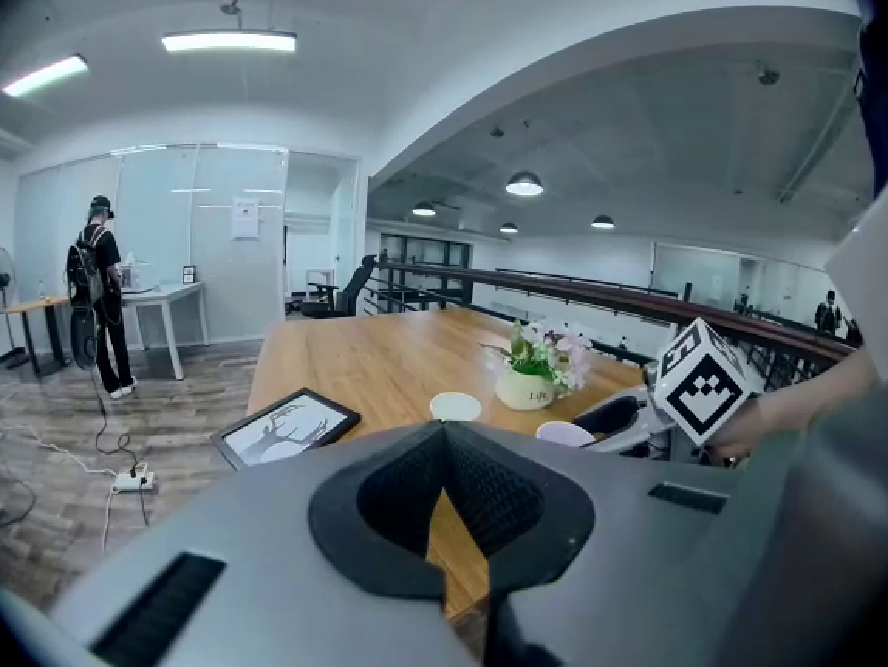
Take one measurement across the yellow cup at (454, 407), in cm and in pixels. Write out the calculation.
Actual span ~ 7.7 cm
Edges: (429, 407), (480, 407)
Apparent span = 480 - 429 = 51 px
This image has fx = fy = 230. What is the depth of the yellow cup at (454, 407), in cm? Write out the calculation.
Depth = focal length * actual span / apparent span = 230 * 7.7 / 51 = 34.7 cm
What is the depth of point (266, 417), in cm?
33.3
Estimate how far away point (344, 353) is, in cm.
64.5
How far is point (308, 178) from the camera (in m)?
3.077
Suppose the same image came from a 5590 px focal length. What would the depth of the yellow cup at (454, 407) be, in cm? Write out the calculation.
Depth = focal length * actual span / apparent span = 5590 * 7.7 / 51 = 844.0 cm
